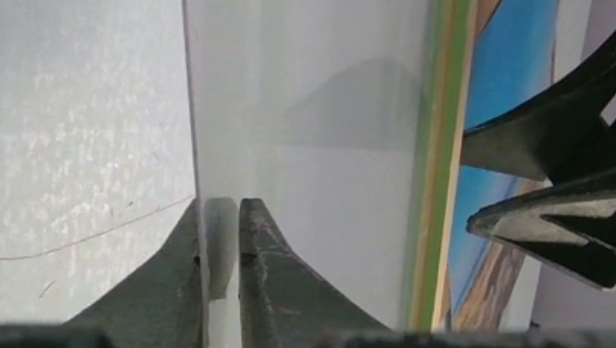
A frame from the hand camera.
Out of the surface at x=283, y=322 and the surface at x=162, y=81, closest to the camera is the surface at x=283, y=322.
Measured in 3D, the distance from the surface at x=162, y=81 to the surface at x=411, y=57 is 19.2 centimetres.
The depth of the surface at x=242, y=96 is 20.8 centimetres.
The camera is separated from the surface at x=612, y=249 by 34.6 centimetres.
